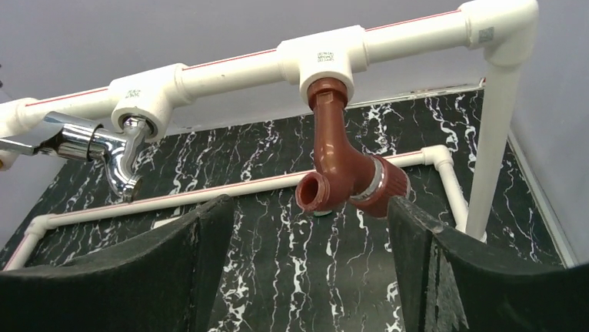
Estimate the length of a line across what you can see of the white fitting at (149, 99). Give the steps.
Physical size ≈ 5.4 cm
Endpoints: (143, 72), (160, 139)
Size in pixels = √((160 − 143)² + (139 − 72)²) = 69 px
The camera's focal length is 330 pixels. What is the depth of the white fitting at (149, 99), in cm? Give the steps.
Distance = focal length × physical size ÷ size in pixels = 330 × 5.4 ÷ 69 = 25.8 cm
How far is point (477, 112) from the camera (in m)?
0.695
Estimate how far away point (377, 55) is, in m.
0.244
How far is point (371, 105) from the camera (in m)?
0.784
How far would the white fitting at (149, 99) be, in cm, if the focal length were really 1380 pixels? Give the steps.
Distance = focal length × physical size ÷ size in pixels = 1380 × 5.4 ÷ 69 = 108.0 cm
